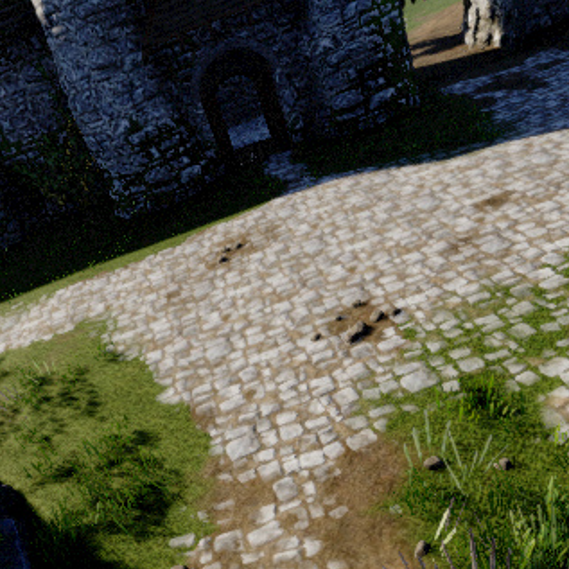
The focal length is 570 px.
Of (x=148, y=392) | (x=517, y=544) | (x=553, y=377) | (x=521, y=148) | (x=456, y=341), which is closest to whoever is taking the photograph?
(x=517, y=544)

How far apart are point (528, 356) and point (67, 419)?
7858mm

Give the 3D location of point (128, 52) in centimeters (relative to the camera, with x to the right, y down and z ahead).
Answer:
(-527, -765, 1911)

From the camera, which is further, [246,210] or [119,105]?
[119,105]

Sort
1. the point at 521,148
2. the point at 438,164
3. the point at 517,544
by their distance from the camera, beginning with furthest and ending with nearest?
the point at 438,164 → the point at 521,148 → the point at 517,544

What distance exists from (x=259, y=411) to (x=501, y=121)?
43.2 ft

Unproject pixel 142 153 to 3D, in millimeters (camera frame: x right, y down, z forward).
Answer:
(-5048, -4548, 19986)

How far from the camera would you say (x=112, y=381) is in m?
11.0

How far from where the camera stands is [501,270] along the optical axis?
1053 centimetres

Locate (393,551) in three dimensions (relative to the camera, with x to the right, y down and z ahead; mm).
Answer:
(1142, 2870, 6137)

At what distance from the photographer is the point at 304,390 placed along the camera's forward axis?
9131 mm

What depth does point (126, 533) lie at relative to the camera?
739 centimetres

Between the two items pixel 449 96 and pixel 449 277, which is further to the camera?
pixel 449 96

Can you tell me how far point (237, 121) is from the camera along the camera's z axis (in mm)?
29331

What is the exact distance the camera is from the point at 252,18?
62.6ft

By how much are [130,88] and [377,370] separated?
1465cm

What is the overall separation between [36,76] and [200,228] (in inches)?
421

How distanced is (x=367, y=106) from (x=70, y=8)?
10518 mm

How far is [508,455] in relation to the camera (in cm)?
710

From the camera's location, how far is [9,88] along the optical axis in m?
21.9

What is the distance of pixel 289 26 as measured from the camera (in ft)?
67.6

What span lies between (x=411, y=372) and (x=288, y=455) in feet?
7.48
